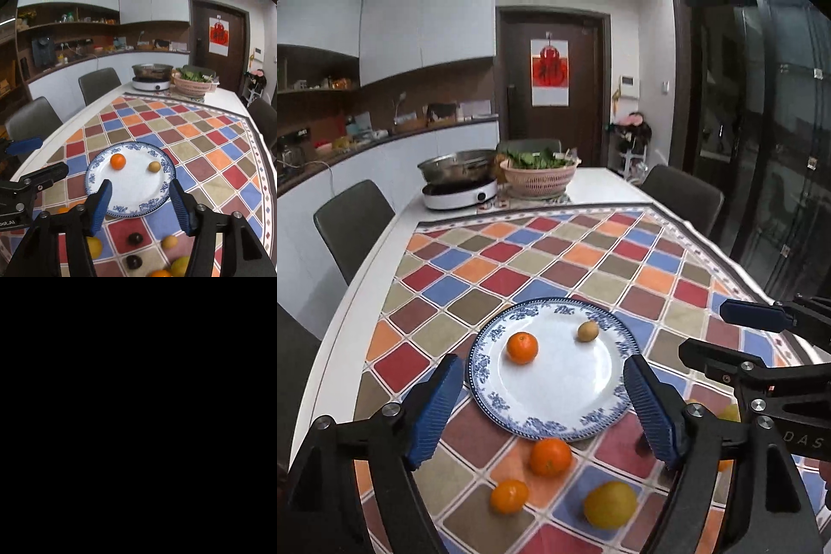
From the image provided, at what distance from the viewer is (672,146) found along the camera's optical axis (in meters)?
1.656

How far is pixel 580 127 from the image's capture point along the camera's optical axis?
7.018 ft

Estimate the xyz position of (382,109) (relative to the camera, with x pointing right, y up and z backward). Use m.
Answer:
(-1.352, 1.381, -1.454)

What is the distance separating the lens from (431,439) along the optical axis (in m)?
0.073

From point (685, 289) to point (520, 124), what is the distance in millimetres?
2161

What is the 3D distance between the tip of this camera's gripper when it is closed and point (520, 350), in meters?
0.182

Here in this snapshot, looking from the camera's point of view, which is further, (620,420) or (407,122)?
(407,122)

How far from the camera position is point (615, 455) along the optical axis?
0.220 m

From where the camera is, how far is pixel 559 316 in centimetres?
37.8

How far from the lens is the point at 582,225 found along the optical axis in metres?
0.643

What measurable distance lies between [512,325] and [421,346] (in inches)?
5.48

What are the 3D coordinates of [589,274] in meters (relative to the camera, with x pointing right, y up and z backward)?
(0.065, 0.005, -0.477)

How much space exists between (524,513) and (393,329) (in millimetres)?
325

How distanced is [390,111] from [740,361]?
2406 mm

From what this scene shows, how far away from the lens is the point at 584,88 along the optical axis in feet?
6.335

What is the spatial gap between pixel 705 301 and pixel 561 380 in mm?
303

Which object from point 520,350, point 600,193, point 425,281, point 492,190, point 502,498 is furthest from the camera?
point 600,193

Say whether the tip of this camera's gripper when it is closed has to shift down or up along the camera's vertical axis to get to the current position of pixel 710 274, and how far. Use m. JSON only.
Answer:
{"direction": "up", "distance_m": 0.050}

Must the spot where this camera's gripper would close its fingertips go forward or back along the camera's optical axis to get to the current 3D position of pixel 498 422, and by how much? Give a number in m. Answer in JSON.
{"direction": "forward", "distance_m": 0.112}

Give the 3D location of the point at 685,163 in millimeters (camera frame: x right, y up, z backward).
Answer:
(1029, 897, -1726)

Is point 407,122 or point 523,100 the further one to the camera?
point 523,100

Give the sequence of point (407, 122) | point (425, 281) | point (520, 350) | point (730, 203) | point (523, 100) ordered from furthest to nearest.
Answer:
point (523, 100) > point (407, 122) > point (730, 203) > point (425, 281) > point (520, 350)

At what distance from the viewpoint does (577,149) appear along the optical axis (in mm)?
2261

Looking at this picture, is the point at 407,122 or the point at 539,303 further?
the point at 407,122

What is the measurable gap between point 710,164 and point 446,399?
2.381m

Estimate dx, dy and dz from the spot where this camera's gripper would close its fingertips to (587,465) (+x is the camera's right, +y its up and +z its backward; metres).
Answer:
(0.041, -0.148, -0.085)

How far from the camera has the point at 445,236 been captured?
0.600 m
